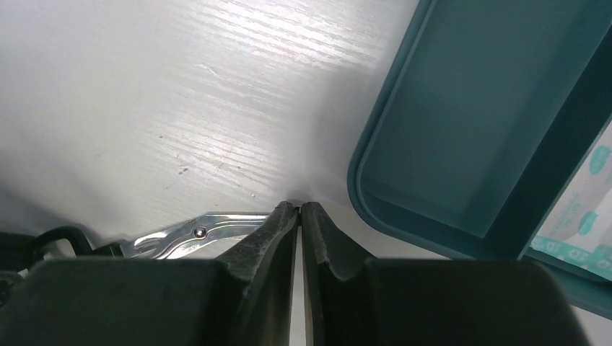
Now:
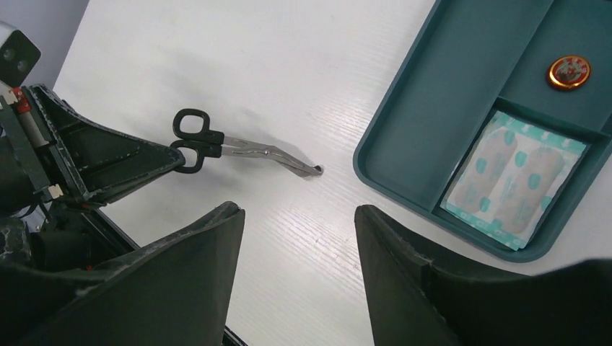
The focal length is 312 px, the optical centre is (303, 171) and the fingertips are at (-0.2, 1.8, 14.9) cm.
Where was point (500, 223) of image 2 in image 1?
[608, 250]
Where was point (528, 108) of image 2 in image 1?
out of view
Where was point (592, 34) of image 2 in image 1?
out of view
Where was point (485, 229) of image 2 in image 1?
[580, 261]
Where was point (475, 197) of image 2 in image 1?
[575, 214]
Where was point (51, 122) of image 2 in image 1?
out of view
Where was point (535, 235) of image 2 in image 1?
out of view
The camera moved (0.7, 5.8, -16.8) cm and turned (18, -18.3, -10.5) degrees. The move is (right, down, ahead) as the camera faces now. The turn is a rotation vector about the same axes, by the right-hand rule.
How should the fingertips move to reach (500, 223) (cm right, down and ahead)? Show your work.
Match in image 1: (608, 250)
Lens distortion: small
With the camera's turn undone = (608, 250) rotated by (-18, 18.3, 10.5) degrees = (1004, 599)
Shift in x = 1004 − 500 = 504 px
Pixels from centre = 1004 − 303 = 701 px
Depth = (focal length × move right − pixels from centre × move ahead) / shift = (312 × 0.7 − 701 × (-16.8)) / 504 = (218.4 − (-11776.8)) / 504 = 11995.2 / 504 = 23.8 cm
Right of the camera ≈ 15.2 cm
Down from the camera ≈ 4.0 cm
From the fingertips = (right, down, depth) − fingertips = (15.2, 4.0, 23.8) − (-0.2, 1.8, 14.9) = (15.4, 2.2, 8.9) cm
Would the fingertips close on that exact spot? no
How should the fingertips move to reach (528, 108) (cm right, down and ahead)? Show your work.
Match in image 1: out of view, so can't triangulate
Depth by eye ≈ 23.3 cm
Right of the camera ≈ 17.0 cm
Down from the camera ≈ -4.8 cm
From the fingertips = (right, down, depth) − fingertips = (17.0, -4.8, 23.3) − (-0.2, 1.8, 14.9) = (17.2, -6.6, 8.4) cm
Would the fingertips close on that exact spot? no
